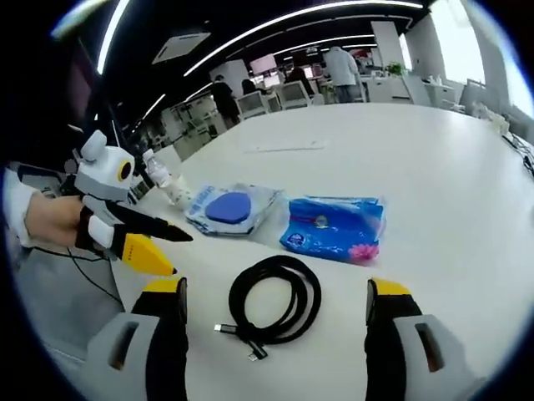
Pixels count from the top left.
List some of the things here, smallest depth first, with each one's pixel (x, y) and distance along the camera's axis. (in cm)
- black coiled cable: [282, 266], 20.6 cm
- blue wipes package: [348, 230], 21.1 cm
- white blue plastic package: [262, 198], 32.0 cm
- blue oval pad: [231, 208], 32.6 cm
- clear plastic bottle: [177, 190], 37.5 cm
- white office chair: [380, 90], 192.6 cm
- white office chair: [363, 98], 214.8 cm
- white office chair: [294, 94], 218.6 cm
- white office chair: [318, 99], 234.8 cm
- white office chair: [252, 104], 258.4 cm
- white office chair: [274, 105], 319.9 cm

